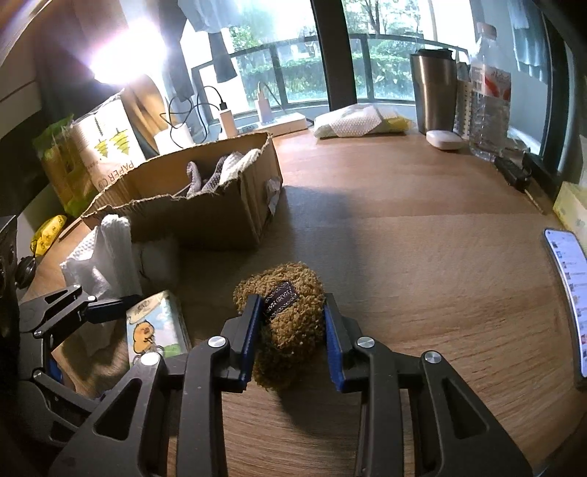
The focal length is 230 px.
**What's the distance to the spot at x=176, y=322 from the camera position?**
~5.2 inches

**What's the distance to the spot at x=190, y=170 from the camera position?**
~10.3 inches

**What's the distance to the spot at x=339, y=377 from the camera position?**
~2.6 inches

